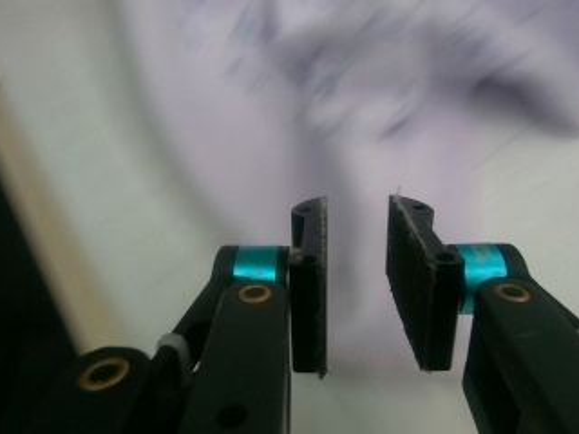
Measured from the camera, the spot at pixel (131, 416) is 4.9 centimetres away.
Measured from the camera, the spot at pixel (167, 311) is 15.5 centimetres away.
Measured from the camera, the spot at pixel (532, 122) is 20.2 centimetres away.
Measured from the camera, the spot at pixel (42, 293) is 17.2 centimetres away.
